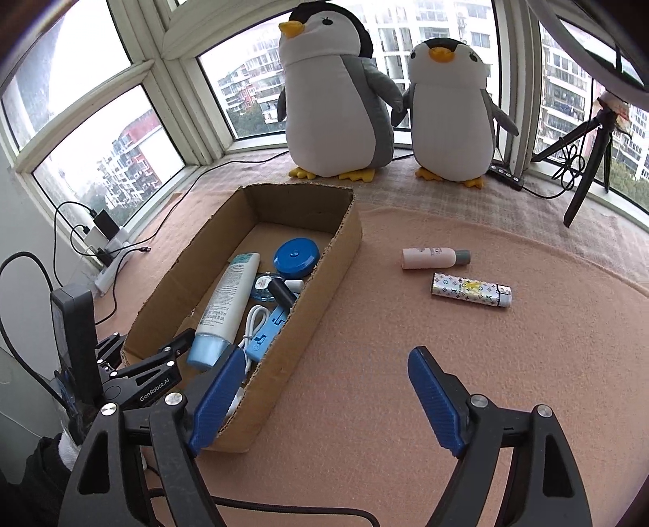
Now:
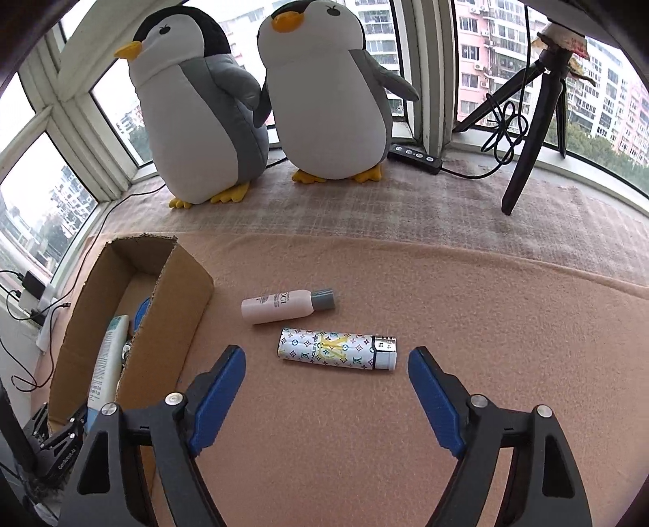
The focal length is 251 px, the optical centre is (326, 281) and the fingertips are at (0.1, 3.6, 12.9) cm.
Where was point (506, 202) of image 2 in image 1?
[567, 218]
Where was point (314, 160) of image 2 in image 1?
[439, 163]
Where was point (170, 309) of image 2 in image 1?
[344, 244]
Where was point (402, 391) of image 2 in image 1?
[513, 324]
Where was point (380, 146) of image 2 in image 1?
[488, 162]
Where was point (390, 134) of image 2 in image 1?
[493, 155]
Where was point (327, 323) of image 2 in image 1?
[462, 274]
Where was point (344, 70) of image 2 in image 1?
[474, 102]
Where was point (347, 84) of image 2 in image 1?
[475, 113]
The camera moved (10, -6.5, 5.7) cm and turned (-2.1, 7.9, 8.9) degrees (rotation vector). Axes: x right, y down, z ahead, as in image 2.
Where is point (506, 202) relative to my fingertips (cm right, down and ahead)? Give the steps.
Same point in image 1: (567, 218)
Lens distortion: too large to triangulate
Depth ≈ 19.6 cm
Right of the camera ≈ 18.2 cm
Down from the camera ≈ -8.0 cm
From the fingertips = (right, down, depth) − fingertips = (18.2, -8.0, 19.6) − (0.1, 3.6, 12.9) = (18.1, -11.6, 6.7) cm
Between the fingers? no
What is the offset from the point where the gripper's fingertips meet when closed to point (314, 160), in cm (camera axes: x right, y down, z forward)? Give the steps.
Same point in image 1: (439, 163)
Lens distortion: too large to triangulate
Depth ≈ 24.5 cm
Right of the camera ≈ -1.2 cm
Down from the camera ≈ -12.9 cm
From the fingertips = (right, down, depth) − fingertips = (-1.2, -12.9, 24.5) − (0.1, 3.6, 12.9) = (-1.3, -16.5, 11.6) cm
Between the fingers? no
